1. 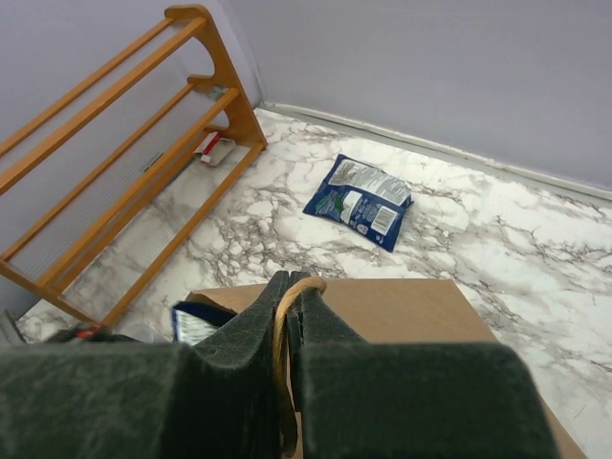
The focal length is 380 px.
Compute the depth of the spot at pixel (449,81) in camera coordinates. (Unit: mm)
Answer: 603 mm
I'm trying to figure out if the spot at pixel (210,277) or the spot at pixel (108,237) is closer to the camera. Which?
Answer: the spot at pixel (210,277)
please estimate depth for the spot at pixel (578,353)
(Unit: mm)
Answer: 431 mm
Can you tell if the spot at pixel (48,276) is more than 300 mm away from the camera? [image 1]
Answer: yes
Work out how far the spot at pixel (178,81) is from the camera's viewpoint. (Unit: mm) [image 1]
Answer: 809 mm
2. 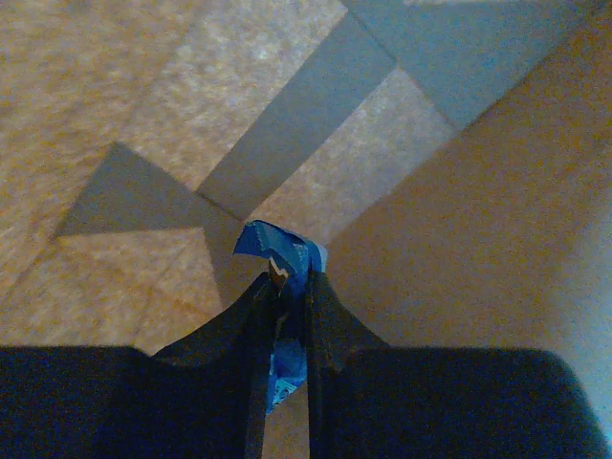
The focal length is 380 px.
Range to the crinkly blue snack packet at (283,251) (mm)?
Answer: 136 mm
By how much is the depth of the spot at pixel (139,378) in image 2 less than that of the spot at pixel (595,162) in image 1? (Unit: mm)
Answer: 506 mm
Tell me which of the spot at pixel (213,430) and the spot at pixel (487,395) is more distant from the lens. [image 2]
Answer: the spot at pixel (213,430)
